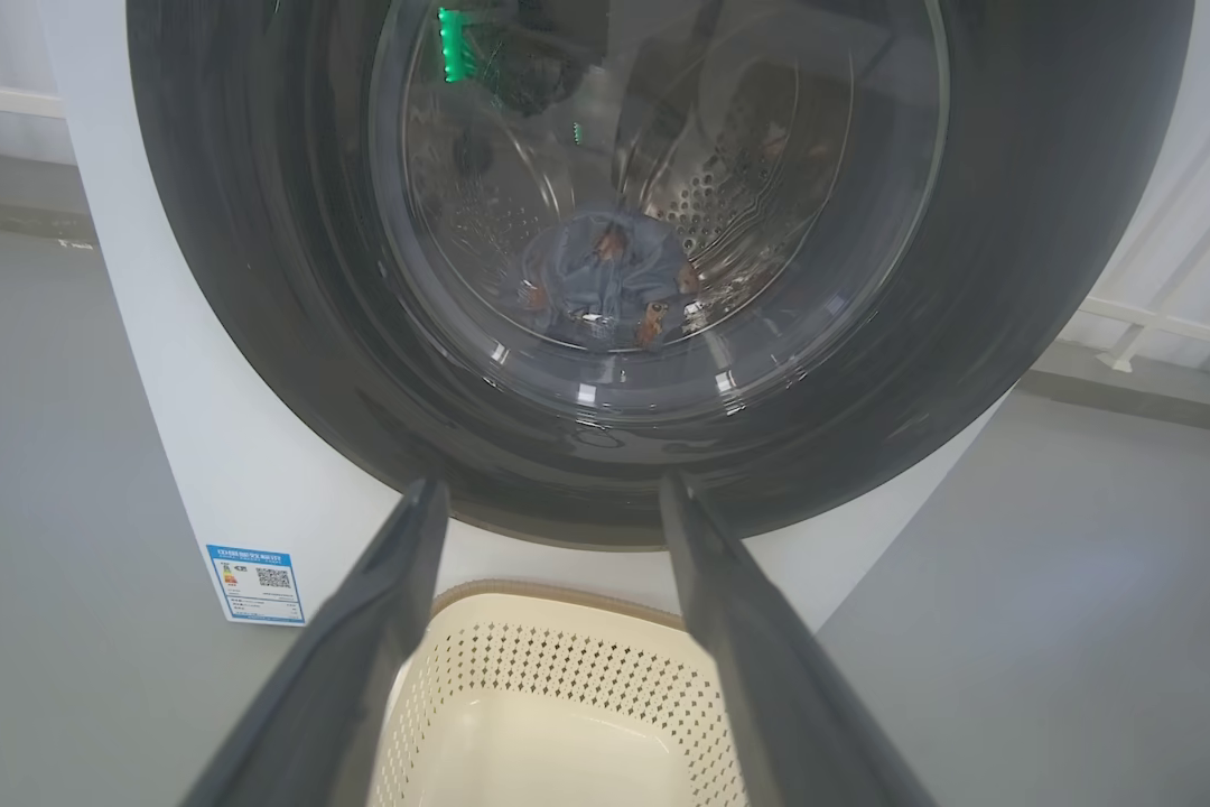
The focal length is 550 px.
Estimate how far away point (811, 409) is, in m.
0.35
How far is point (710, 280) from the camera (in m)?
0.42
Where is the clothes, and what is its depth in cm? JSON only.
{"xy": [605, 279], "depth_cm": 40.7}
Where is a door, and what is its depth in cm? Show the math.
Location: (244, 279)
Edges: (194, 275), (1099, 275)
Apparent size = 1099 - 194 = 905 px
Actual size ≈ 46.7 cm
Depth = focal length * actual size / apparent size = 550 * 46.7 / 905 = 28.4 cm
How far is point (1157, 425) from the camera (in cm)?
114.3
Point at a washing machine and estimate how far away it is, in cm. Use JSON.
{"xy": [223, 472], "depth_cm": 38.9}
